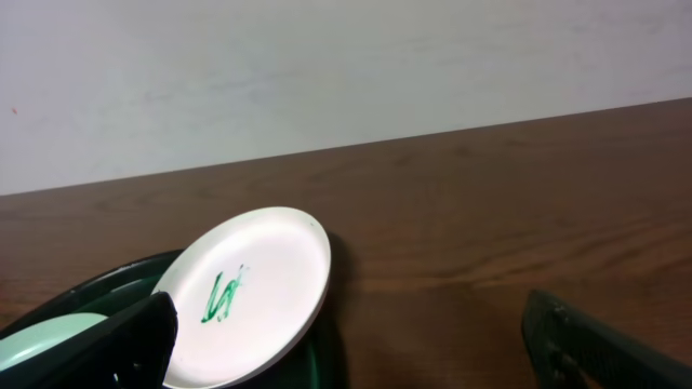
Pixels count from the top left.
Tell me how far into the scene the surface at column 596, row 362 sits, measured from the camera. Answer in centimetres. Tell me briefly.
Answer:
6.9 cm, roughly.
What is the depth value of the surface at column 374, row 42? Answer in centimetres. Tell me briefly.
Answer:
About 52.7 cm from the camera.
How far off is the pale wall seen at column 323, row 65 from whoever took this picture? Answer in centimetres. Tell me briefly.
Answer:
Close to 55.2 cm.
